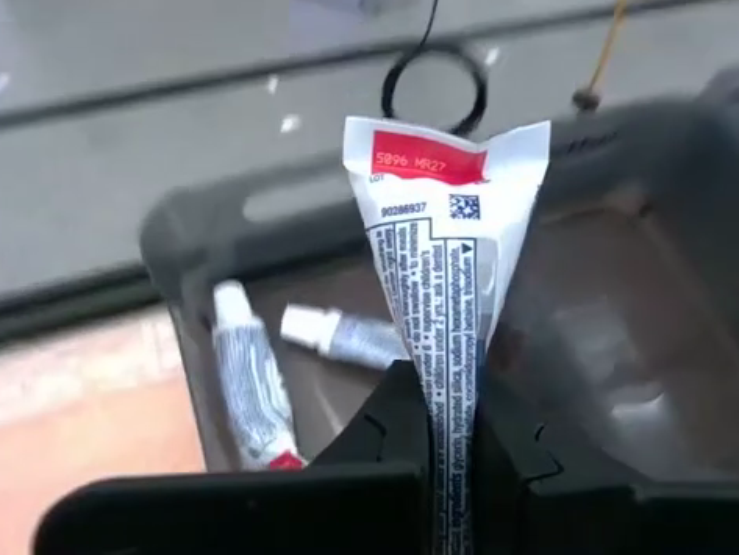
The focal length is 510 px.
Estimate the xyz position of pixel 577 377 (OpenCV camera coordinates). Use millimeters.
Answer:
(111, 53, 264)

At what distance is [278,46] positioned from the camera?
5.572 ft

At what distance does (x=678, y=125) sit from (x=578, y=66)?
154.4 cm

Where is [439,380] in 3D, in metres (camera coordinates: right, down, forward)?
(0.011, 0.017, 0.081)

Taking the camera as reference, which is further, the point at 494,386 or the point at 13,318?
the point at 13,318

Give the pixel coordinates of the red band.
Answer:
(428,158)

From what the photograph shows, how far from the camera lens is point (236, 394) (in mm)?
230

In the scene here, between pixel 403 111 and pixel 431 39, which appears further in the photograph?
pixel 431 39

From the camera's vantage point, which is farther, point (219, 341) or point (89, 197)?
point (89, 197)

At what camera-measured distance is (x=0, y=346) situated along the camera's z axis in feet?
0.842

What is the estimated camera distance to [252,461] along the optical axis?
21.7cm

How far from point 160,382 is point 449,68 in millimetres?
1473

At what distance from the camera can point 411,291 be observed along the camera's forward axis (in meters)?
0.084

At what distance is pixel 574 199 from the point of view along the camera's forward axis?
11.80 inches

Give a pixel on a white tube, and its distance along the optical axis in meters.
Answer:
(439, 232), 0.084 meters

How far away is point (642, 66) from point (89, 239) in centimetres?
173.0

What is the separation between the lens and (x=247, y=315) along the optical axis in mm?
254

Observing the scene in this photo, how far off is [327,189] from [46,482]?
182mm

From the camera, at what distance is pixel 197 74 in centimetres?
162.0
